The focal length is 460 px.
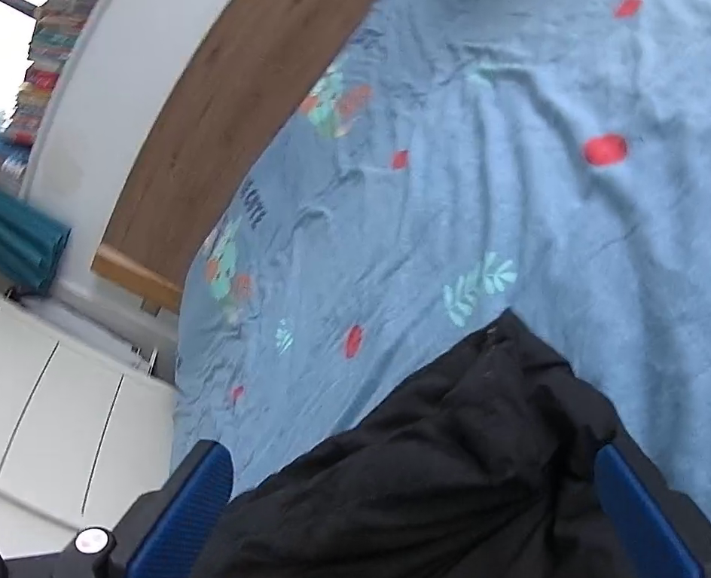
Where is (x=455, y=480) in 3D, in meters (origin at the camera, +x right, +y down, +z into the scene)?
(0.036, 0.072, 0.160)

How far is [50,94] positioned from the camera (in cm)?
129.6

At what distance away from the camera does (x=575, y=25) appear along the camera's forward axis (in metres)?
0.469

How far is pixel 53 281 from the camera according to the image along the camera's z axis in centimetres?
168.3

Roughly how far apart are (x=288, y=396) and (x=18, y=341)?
137.0 cm

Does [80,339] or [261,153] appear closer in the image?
[261,153]

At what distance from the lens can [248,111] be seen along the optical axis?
137.5cm

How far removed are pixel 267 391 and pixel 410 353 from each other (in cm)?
36.0

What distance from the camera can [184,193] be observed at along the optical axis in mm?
1503

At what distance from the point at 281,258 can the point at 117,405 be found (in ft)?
3.231

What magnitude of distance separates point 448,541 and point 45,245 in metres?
1.799

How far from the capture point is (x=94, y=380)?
4.954 ft

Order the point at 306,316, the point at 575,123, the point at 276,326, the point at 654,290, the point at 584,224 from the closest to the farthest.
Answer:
the point at 654,290
the point at 584,224
the point at 575,123
the point at 306,316
the point at 276,326

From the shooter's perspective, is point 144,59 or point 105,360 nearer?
point 144,59

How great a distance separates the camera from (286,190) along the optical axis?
3.729 ft

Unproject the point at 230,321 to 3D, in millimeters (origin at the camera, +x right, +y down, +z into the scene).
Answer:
(-324, 80, 1166)

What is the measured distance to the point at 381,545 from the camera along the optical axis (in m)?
0.163

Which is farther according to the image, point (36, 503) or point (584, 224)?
point (36, 503)

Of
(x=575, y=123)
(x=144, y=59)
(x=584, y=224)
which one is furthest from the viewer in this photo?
(x=144, y=59)

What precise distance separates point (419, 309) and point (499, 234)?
11.0 centimetres

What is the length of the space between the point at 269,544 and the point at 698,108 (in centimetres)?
38.5

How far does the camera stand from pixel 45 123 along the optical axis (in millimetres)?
1340

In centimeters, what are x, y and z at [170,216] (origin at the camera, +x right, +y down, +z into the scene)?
(-66.0, -25.8, 154.4)
